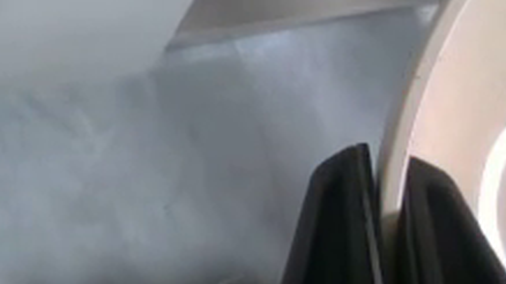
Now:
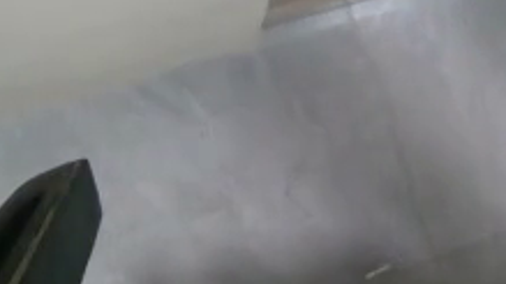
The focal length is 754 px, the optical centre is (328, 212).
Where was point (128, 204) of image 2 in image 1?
[11, 211]
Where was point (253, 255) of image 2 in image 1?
[131, 266]
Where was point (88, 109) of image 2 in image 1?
out of view
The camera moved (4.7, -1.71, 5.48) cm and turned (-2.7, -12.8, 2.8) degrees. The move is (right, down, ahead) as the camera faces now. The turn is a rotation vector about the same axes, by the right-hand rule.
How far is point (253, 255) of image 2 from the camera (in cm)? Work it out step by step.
Match in image 1: (131, 266)
Lens distortion: small
Without the rotation = (131, 266) rotated by (2.7, 12.8, -2.8) degrees = (306, 234)
Shift in x = 306 − 253 = 53 px
Pixels from centre = 306 − 328 = -22 px
Depth = (focal length × move right − pixels from centre × move ahead) / shift = (754 × 4.7 − (-22) × 5.48) / 53 = (3543.8 − (-120.56)) / 53 = 3664.36 / 53 = 69.1 cm
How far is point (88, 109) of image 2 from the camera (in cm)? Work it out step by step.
Match in image 1: out of view, so can't triangulate
Depth ≈ 67.8 cm
